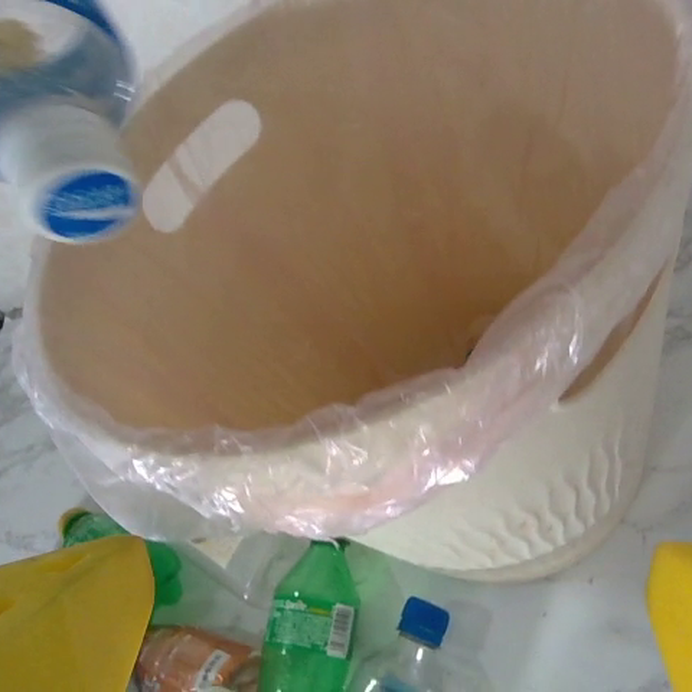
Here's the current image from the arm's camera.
### I'm about to grab the blue cap at [423, 620]. How wide is it, in meters? Digits only.
0.030

### What's the distance to the thin bag liner from the camera position, in meters? Digits only.
0.141

### In the real world, how long is the green-and-white label, in meters? Digits only.
0.054

### please estimate depth for the blue cap at [423, 620]
(Unit: meters) Digits only.
0.356

